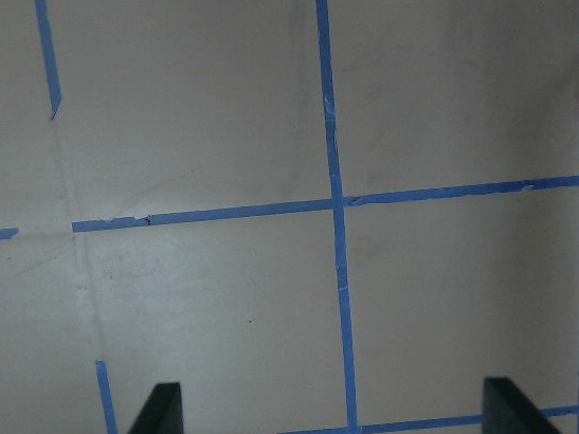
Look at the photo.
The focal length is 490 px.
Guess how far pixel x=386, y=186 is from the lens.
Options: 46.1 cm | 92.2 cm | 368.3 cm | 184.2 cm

46.1 cm

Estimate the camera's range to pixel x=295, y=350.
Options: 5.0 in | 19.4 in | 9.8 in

19.4 in

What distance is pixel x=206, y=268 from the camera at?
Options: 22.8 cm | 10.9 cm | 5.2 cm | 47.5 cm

47.5 cm

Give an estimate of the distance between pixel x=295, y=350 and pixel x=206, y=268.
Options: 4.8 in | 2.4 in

4.8 in

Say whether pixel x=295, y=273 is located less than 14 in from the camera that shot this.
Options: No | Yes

No

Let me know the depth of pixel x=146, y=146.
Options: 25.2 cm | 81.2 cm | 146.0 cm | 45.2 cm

45.2 cm

